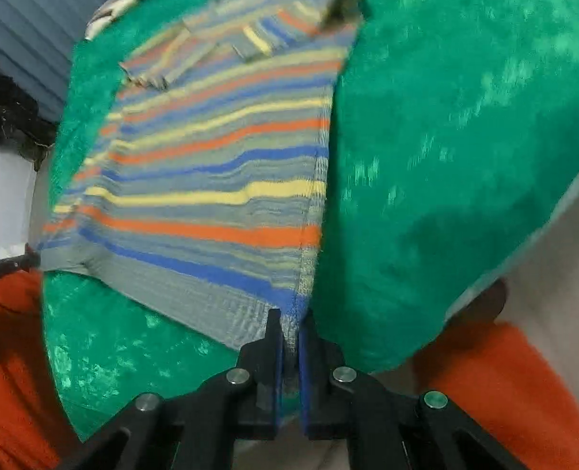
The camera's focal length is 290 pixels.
Q: Depth estimate for point (434, 265), please. Use metres.
A: 0.157
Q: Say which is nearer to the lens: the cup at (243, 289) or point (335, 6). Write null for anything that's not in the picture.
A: null
Q: What depth does the camera see the sweater at (212, 182) at? Use metres. Write null for anything that's not in the picture.
A: 0.226
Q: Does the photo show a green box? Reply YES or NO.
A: NO
